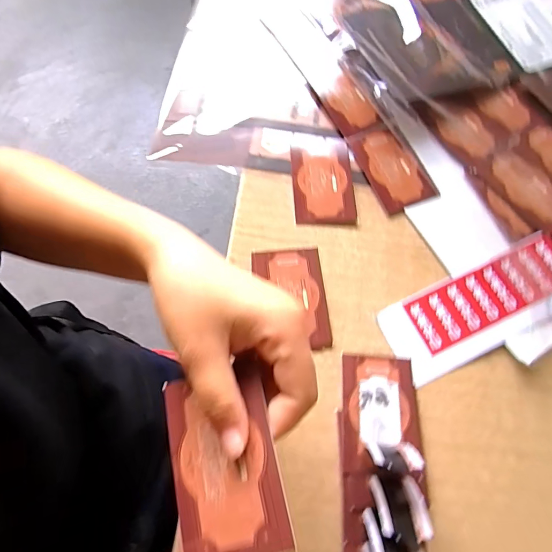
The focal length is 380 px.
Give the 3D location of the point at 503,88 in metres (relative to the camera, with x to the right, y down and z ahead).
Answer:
(0.228, -0.188, 0.381)

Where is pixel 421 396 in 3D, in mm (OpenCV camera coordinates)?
(112, 92, 292)

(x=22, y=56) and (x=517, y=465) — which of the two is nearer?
(x=517, y=465)

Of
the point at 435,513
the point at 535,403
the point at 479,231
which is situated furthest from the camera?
the point at 479,231

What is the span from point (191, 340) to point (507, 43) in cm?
45.5

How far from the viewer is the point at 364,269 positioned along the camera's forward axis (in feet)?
1.056

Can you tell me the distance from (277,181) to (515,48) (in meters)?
0.298

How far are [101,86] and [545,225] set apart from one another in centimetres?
145.1

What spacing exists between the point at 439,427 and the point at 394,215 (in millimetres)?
176

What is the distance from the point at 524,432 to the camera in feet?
0.929

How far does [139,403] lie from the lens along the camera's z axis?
1.263 ft

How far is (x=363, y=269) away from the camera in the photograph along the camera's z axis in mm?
322

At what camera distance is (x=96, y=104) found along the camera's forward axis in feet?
4.337

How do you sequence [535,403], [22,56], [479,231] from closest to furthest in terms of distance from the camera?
[535,403], [479,231], [22,56]

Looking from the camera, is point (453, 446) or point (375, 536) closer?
point (375, 536)

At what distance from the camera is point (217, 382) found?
0.174 m

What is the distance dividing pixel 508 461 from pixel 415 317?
12.1 centimetres

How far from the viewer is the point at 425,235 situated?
1.095 feet

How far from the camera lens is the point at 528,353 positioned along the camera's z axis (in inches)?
11.64

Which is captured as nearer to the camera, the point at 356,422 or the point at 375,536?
the point at 375,536

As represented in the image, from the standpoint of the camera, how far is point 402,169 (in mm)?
350

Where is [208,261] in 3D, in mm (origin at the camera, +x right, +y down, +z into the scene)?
(-35, -7, 196)

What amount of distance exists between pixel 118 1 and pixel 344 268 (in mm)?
1747
